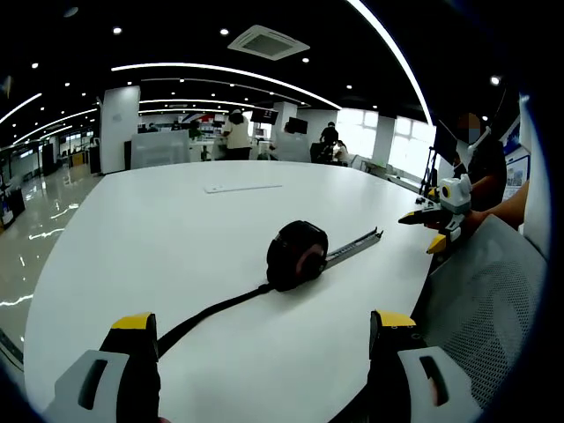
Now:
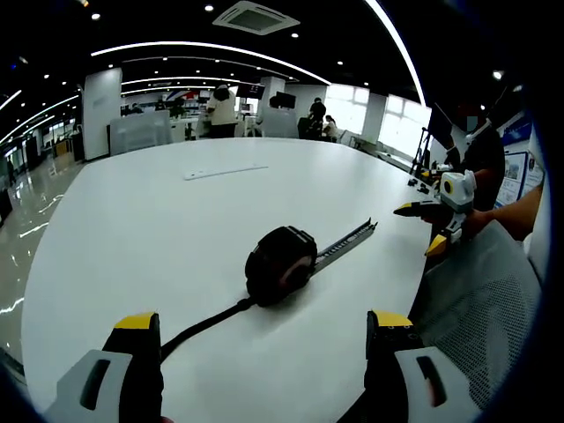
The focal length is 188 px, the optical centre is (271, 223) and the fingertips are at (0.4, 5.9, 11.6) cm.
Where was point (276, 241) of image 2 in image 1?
[294, 230]
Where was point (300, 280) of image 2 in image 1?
[313, 270]
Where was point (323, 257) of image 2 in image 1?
[334, 256]
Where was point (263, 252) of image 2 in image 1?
[282, 240]
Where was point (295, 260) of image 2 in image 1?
[309, 246]
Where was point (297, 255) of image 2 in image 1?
[311, 242]
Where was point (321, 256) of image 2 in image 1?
[331, 255]
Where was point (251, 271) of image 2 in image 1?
[272, 258]
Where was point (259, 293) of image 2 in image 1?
[278, 278]
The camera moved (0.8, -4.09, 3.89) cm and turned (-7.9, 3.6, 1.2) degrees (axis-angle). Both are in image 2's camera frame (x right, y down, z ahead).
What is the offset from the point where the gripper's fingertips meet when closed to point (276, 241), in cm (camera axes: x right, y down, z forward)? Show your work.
Match in image 1: (294, 230)
Lens distortion: small
Without the rotation = (294, 230) rotated by (7.9, -3.6, -1.2) degrees = (282, 204)
Parallax in y = 204 - 241 = -37 px
Pixels from centre = 204 - 223 = -19 px
Depth = (focal length · move down - pixels from centre · move ahead) / parallax = (188 · (-4.09) - (-19) · 3.89) / (-37) = (-768.92 - (-73.91)) / (-37) = -695.01 / (-37) = 18.8 cm
Right of the camera = (x - centre x) · depth / focal length = (276 - 271) · 18.8 / 188 = 0.5 cm
Down from the camera = (y - centre y) · depth / focal length = (241 - 223) · 18.8 / 188 = 1.8 cm
Offset = (right, down, depth) - fingertips = (0.5, 1.8, 18.8) - (0.4, 5.9, 11.6) = (0.1, -4.1, 7.2) cm
Between the fingers? no
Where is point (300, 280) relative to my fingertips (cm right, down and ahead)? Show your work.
Match in image 1: (313, 270)
Lens distortion: small
Without the rotation = (313, 270) rotated by (7.9, -3.6, -1.2) degrees = (301, 242)
Parallax in y = 242 - 280 = -38 px
Pixels from centre = 242 - 223 = 19 px
Depth = (focal length · move down - pixels from centre · move ahead) / parallax = (188 · (-4.09) - 19 · 3.89) / (-38) = (-768.92 - 73.91) / (-38) = -842.83 / (-38) = 22.2 cm
Right of the camera ≈ 3.6 cm
Down from the camera ≈ 7.0 cm
Offset = (right, down, depth) - fingertips = (3.6, 7.0, 22.2) - (0.4, 5.9, 11.6) = (3.2, 1.1, 10.6) cm
Between the fingers? no
